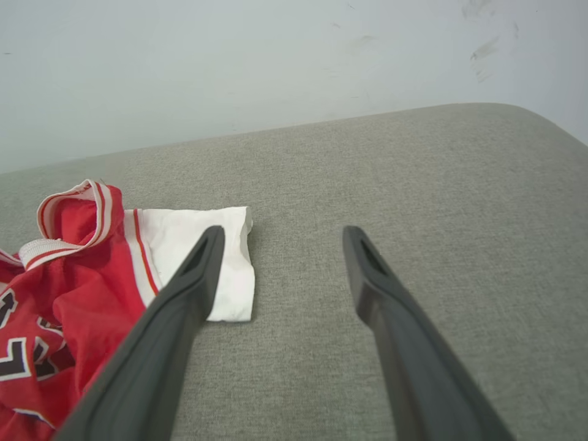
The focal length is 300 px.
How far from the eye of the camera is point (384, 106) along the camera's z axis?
59.0 centimetres

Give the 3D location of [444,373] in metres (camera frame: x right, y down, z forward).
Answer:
(0.031, 0.032, 0.063)

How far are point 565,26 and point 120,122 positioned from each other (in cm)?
84.1

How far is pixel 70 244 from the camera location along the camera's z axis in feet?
0.72

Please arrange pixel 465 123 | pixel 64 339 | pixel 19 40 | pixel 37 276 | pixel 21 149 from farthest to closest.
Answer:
pixel 21 149
pixel 19 40
pixel 465 123
pixel 37 276
pixel 64 339

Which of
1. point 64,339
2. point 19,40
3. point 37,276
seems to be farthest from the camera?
point 19,40

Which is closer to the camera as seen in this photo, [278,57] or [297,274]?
[297,274]

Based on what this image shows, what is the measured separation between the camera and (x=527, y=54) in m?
0.53

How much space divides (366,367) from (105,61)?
2.075ft

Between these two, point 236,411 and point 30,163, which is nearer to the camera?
point 236,411

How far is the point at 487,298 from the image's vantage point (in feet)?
0.67

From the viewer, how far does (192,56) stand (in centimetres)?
51.7

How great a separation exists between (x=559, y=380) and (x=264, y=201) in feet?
0.81

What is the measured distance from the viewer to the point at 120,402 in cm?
5.4

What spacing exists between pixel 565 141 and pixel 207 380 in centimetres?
43.9

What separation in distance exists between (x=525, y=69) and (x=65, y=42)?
0.83 m

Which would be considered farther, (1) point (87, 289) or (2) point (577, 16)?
(2) point (577, 16)

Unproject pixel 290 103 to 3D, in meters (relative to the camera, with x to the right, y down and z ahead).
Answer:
(-0.008, -0.228, 0.580)

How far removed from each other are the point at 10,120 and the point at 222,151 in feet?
1.77

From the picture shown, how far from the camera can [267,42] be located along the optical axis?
20.03 inches

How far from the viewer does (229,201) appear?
0.993 feet

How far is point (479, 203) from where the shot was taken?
0.874 ft

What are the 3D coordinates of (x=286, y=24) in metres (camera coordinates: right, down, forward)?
(-0.013, -0.330, 0.493)
